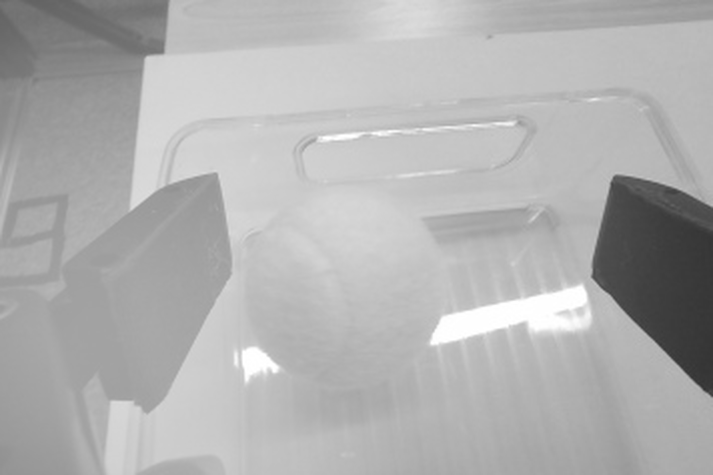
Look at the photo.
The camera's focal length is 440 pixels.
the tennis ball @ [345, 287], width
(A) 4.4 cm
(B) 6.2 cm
B
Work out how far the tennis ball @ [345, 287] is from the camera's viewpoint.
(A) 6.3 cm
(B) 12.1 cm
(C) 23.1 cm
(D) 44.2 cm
B
